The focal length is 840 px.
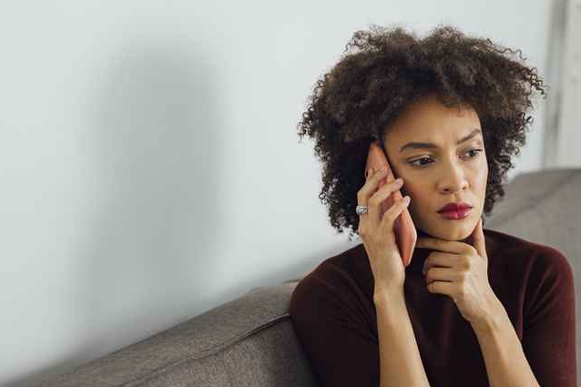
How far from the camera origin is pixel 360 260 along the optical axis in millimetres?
1296

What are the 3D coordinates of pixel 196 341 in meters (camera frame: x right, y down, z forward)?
(-0.13, 0.21, 1.16)

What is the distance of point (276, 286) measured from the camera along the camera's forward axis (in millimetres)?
1414

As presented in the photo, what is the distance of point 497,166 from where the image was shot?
1373 millimetres

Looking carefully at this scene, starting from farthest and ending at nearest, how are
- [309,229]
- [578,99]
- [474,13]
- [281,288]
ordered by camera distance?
1. [578,99]
2. [474,13]
3. [309,229]
4. [281,288]

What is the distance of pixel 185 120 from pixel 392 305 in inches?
17.8

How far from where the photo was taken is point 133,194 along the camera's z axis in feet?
4.22

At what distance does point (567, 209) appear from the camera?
2010 millimetres

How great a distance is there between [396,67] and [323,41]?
50 centimetres

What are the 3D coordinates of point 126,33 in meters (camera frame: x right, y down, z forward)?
(-0.24, -0.23, 1.22)

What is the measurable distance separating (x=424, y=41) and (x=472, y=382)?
505mm

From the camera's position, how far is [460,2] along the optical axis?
7.01ft

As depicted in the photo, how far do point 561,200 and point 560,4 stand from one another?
1092 millimetres

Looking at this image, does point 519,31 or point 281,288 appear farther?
point 519,31

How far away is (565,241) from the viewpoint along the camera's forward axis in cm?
193

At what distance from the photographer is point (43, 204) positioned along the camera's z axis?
3.72 feet

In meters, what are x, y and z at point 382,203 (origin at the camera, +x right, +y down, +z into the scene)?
(0.13, 0.01, 1.21)

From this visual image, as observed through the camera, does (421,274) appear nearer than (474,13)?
Yes

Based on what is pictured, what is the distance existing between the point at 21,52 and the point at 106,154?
208 mm

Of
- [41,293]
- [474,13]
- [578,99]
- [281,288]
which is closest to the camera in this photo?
[41,293]

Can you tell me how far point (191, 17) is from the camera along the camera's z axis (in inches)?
52.7

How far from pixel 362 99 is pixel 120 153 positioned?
0.37 metres

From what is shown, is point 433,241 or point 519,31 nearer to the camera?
point 433,241
